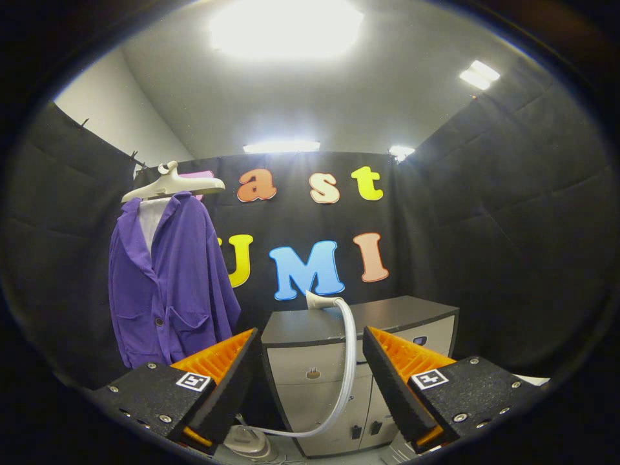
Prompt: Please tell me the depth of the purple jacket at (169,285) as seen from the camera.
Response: 16.0 inches, roughly.

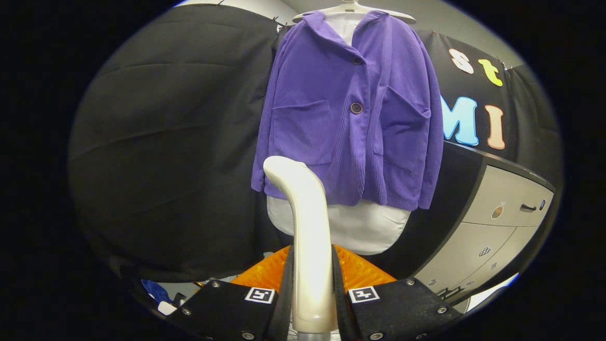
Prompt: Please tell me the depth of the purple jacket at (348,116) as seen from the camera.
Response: 10.3 inches, roughly.

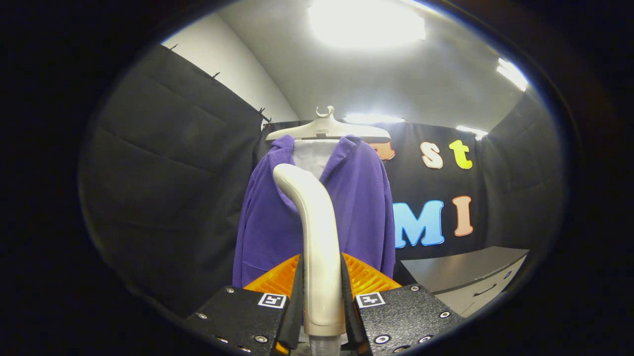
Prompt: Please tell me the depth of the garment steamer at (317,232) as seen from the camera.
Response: 5.0 inches, roughly.

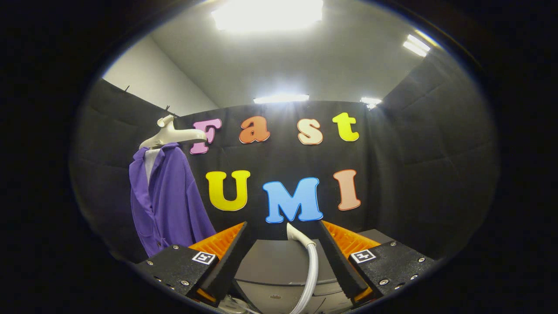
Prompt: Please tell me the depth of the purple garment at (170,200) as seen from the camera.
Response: 11.7 inches, roughly.

